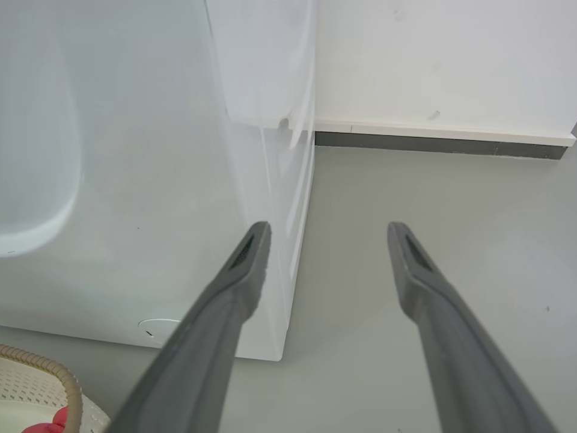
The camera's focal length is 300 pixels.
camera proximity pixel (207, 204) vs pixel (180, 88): Pixel (180, 88).
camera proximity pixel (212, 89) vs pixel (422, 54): Pixel (212, 89).
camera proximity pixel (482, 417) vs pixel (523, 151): Pixel (482, 417).
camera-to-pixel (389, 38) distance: 24.5 inches.
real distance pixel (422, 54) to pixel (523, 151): 15.3 inches.
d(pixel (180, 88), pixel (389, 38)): 25.3 inches.
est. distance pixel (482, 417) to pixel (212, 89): 6.0 inches.
